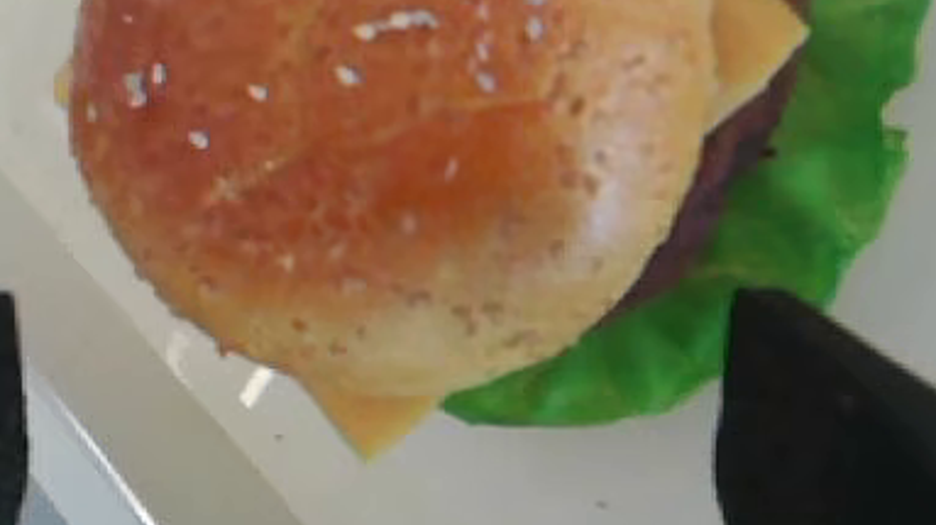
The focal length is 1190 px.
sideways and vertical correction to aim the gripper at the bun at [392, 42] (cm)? right: 0.2 / up: 3.1
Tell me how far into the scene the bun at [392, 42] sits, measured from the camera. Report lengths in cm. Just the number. 12.2
